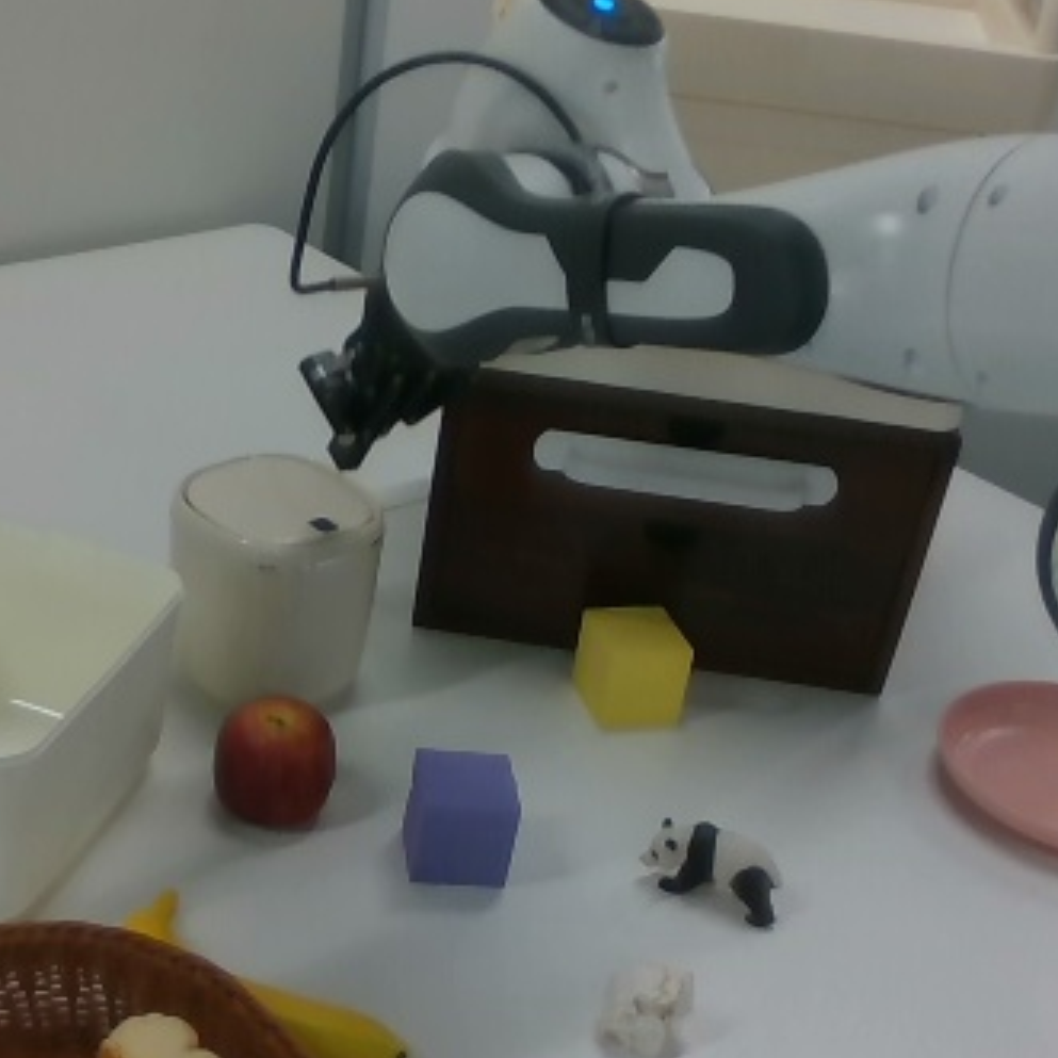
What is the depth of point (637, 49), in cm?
97.0
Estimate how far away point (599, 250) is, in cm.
86.6
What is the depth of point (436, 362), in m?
1.14
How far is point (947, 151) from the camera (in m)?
0.80
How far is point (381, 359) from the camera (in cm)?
116.0
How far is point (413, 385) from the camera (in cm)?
119.2
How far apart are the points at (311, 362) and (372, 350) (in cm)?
3.9
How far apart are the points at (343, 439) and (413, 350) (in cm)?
11.4
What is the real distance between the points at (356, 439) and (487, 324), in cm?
30.9
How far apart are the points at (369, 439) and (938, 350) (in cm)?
49.8
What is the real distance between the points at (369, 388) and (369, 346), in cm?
3.8
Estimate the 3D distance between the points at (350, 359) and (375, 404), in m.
0.04
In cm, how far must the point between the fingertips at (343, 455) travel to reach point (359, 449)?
2.4
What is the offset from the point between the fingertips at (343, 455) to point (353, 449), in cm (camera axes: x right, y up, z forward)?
0.6, 0.1, -2.4
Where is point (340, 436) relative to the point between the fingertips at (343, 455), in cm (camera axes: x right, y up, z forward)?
-0.3, 0.9, -2.7
